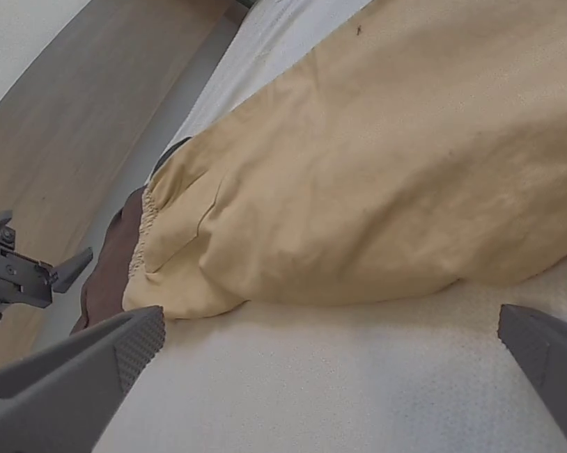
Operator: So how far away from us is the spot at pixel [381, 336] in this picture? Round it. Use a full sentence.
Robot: The estimated depth of the spot at pixel [381, 336] from the camera is 0.14 m.
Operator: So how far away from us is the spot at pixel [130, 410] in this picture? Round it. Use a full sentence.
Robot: The estimated depth of the spot at pixel [130, 410] from the camera is 0.35 m.
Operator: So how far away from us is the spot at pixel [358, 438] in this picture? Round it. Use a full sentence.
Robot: The estimated depth of the spot at pixel [358, 438] from the camera is 0.13 m.
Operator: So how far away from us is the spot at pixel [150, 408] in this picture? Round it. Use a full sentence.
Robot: The estimated depth of the spot at pixel [150, 408] from the camera is 0.31 m.
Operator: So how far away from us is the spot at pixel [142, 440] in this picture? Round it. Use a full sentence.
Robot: The estimated depth of the spot at pixel [142, 440] from the camera is 0.29 m.
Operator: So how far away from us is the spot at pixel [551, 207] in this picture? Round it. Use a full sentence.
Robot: The estimated depth of the spot at pixel [551, 207] from the camera is 0.08 m.
